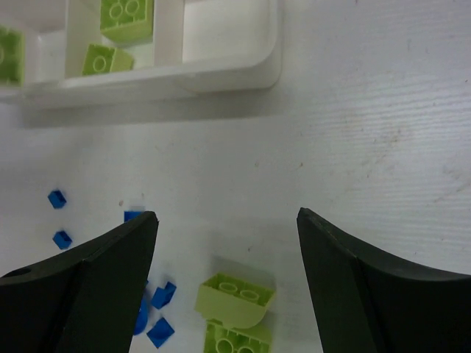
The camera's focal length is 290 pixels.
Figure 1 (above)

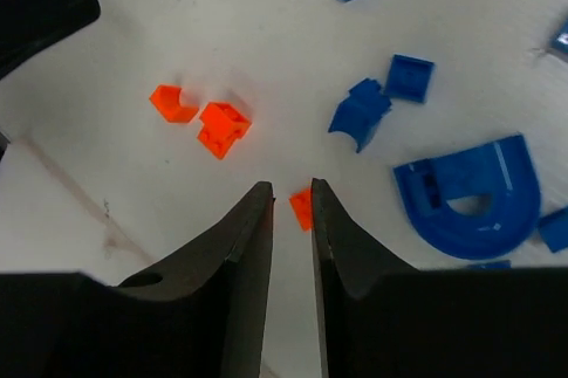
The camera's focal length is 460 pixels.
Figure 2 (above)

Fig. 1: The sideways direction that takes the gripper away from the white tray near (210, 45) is right.
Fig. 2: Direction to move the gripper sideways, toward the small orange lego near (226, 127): left.
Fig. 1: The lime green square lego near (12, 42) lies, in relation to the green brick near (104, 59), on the left side of it in the image.
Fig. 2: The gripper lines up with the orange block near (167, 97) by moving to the left.
